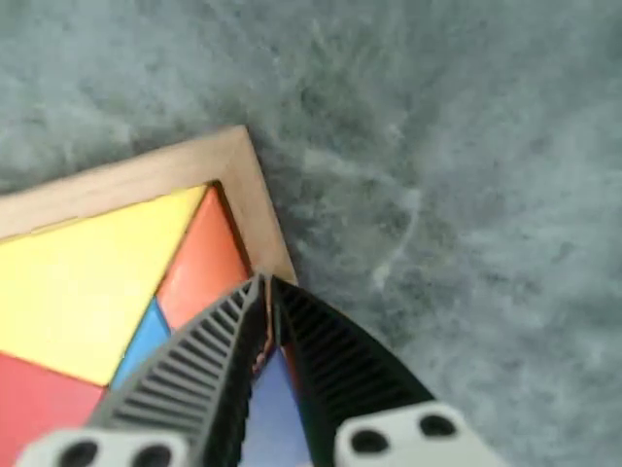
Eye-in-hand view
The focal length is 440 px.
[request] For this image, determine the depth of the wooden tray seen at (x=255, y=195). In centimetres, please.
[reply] 11.0
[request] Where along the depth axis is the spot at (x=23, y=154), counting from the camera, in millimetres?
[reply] 112
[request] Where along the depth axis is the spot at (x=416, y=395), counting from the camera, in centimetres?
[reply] 8.3
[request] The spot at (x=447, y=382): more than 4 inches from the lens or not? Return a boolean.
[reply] True
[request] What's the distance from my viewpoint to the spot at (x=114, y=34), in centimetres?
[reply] 10.1
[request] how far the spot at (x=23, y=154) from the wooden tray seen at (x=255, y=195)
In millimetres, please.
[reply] 59
